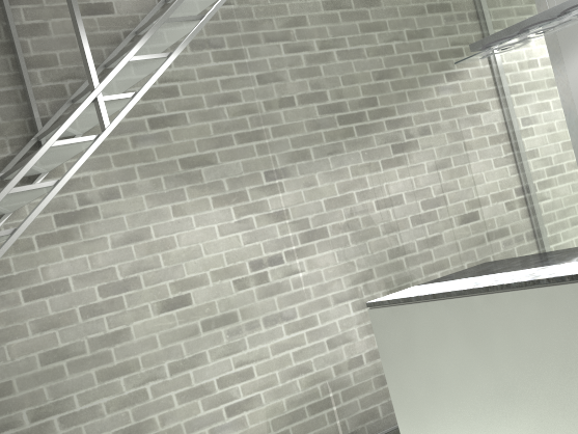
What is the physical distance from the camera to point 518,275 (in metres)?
4.04

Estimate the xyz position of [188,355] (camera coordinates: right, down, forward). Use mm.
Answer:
(-579, 802, 5367)

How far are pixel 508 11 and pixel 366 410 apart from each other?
10.3ft

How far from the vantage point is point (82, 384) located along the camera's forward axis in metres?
5.02

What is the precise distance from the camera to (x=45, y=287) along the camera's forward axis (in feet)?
16.4

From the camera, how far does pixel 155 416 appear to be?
5.20 metres

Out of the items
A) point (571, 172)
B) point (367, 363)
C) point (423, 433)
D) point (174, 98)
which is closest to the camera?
point (423, 433)

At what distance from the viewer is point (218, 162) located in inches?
223

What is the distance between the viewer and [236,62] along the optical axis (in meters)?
5.85

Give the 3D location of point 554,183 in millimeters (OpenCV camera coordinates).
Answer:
(1989, -253, 6772)

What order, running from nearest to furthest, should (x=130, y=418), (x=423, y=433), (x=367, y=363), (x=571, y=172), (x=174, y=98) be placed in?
1. (x=423, y=433)
2. (x=130, y=418)
3. (x=174, y=98)
4. (x=367, y=363)
5. (x=571, y=172)

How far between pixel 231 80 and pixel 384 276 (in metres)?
1.65

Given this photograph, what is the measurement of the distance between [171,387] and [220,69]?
1969mm

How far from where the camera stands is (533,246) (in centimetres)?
701

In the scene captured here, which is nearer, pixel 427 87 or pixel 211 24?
pixel 211 24

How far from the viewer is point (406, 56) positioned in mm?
6617

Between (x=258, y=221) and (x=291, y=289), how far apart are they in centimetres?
47

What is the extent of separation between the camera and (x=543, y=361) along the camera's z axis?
12.4 feet

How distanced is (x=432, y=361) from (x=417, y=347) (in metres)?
0.11

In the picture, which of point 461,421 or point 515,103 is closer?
point 461,421

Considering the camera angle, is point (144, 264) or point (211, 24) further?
point (211, 24)

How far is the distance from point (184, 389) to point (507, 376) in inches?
81.9

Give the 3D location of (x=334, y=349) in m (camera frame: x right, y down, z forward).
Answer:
(0.29, 0.85, 5.90)
